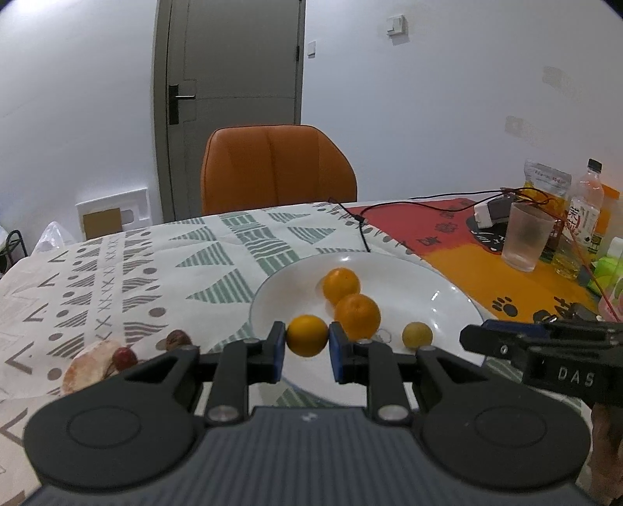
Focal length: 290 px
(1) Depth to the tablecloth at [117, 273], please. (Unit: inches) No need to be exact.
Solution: ~13in
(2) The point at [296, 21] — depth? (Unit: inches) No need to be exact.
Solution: ~54in
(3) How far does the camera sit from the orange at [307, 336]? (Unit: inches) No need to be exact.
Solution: ~5in
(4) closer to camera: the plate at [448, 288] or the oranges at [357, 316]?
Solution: the oranges
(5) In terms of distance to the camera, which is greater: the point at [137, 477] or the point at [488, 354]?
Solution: the point at [488, 354]
